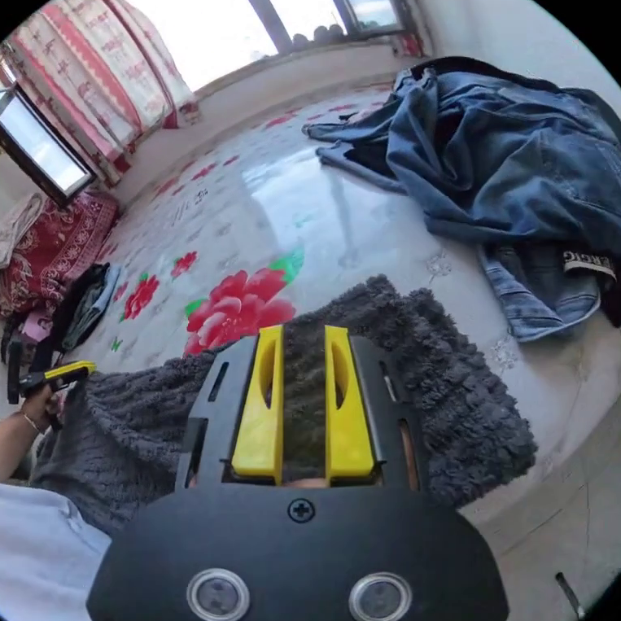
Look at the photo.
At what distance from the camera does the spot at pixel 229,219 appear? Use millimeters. approx. 513 mm
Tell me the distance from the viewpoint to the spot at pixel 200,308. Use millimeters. approx. 367 mm
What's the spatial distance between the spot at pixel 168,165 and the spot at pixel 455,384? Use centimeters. approx. 190.7 cm
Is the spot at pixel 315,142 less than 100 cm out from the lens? yes
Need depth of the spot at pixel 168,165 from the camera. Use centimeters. approx. 126.1 cm
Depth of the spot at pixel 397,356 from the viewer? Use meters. approx. 0.185 m
